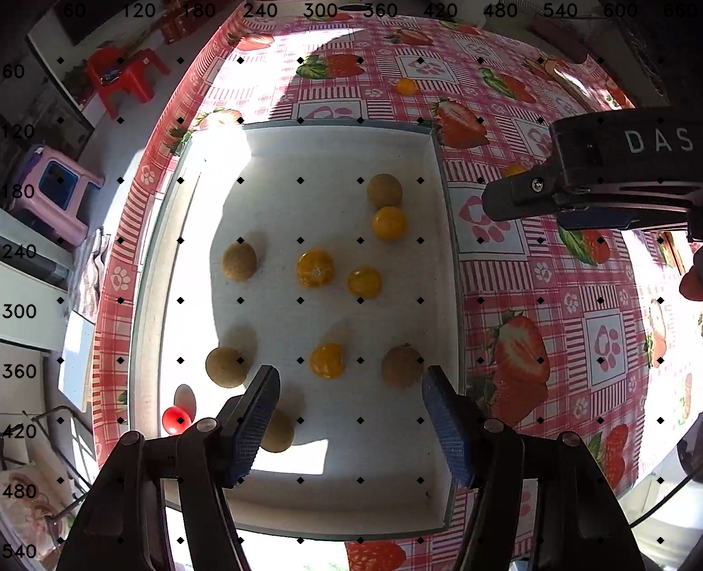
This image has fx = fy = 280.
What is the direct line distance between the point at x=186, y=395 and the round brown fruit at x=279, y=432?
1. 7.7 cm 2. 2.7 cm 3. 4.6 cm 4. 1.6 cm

1

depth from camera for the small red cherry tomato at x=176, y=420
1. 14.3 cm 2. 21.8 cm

1

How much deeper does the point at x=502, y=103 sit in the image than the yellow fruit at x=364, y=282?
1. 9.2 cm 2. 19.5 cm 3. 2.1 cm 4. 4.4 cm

1

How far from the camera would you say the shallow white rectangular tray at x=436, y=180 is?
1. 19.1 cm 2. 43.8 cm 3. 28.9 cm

1

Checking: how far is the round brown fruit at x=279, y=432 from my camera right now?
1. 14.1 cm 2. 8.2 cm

1

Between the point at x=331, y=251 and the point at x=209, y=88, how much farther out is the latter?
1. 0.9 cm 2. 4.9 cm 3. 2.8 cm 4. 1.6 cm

2

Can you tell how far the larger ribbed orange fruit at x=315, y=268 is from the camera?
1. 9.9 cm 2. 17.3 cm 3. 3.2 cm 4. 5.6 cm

2

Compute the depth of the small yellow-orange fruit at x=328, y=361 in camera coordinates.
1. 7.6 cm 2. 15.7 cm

2

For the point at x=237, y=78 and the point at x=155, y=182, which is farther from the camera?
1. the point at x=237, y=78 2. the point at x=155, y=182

1

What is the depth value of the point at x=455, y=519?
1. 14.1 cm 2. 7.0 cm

1

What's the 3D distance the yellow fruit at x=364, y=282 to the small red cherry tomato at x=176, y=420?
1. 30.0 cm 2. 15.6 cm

2

